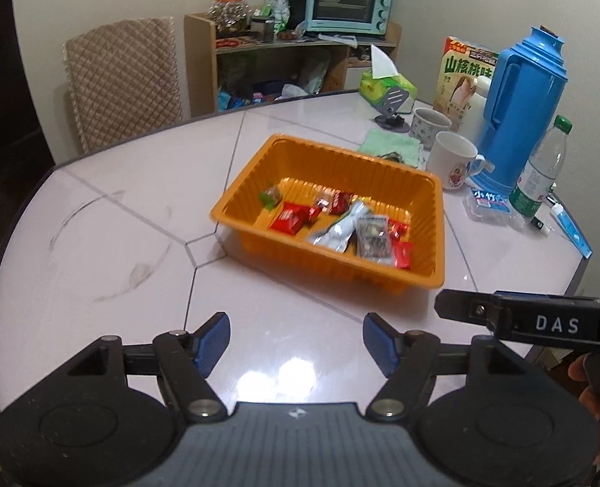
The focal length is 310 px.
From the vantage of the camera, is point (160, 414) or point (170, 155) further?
point (170, 155)

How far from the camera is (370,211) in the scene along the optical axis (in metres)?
0.427

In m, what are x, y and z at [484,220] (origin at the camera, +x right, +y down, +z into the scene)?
(0.324, -0.040, 0.481)

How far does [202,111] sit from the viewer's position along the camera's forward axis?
1191mm

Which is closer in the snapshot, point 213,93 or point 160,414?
point 160,414

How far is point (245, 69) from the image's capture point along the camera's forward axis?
52.29 inches

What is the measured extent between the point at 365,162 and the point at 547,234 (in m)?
0.412

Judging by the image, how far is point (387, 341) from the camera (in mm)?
106

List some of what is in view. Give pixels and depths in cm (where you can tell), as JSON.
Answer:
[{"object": "water bottle", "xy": [539, 174]}, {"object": "grey printed packet", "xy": [373, 239], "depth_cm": 37.0}, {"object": "white mug", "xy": [451, 160], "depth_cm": 47.5}, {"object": "blue thermos", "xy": [518, 116], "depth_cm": 42.5}, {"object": "orange tray", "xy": [438, 229], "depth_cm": 36.3}, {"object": "folded green cloth", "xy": [391, 145], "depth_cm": 56.7}]

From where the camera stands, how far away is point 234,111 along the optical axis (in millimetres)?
661

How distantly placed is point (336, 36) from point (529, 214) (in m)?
1.079

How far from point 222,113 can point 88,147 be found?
0.721 m

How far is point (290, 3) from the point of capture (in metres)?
1.045

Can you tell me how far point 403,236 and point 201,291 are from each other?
0.287 metres

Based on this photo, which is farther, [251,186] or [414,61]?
[414,61]

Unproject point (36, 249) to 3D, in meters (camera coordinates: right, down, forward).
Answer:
(-0.416, 0.010, 0.364)

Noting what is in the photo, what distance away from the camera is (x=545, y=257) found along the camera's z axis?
17.39 inches

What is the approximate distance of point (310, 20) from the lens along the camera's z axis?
1.026 meters
